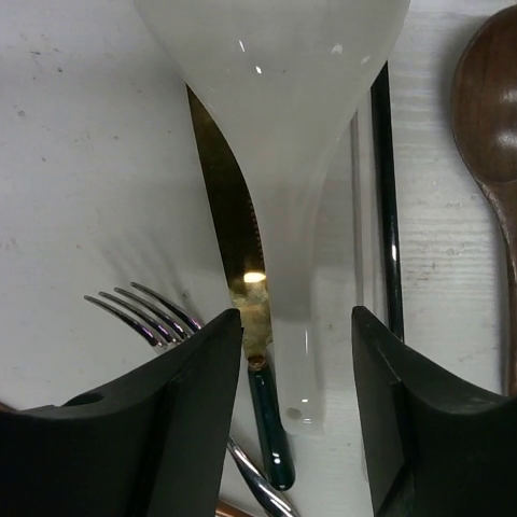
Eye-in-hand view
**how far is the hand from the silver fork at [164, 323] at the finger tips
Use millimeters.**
63 mm

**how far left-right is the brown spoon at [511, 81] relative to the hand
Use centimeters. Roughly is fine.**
6 cm to the right

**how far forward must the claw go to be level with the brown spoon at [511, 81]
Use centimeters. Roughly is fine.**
3 cm

